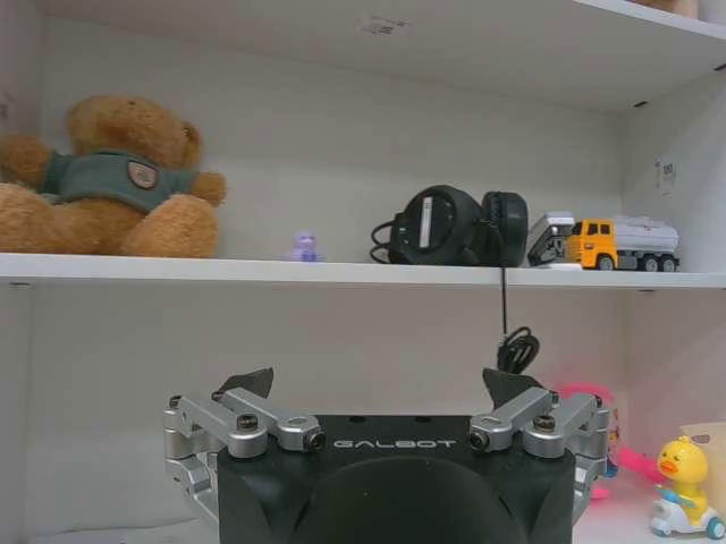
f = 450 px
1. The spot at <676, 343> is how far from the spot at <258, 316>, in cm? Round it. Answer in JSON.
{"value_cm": 69}
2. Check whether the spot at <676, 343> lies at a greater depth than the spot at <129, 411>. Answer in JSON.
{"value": true}
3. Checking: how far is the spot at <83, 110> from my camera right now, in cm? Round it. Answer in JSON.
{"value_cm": 51}
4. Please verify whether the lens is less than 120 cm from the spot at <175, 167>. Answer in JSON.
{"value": true}
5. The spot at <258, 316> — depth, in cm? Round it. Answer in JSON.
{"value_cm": 63}
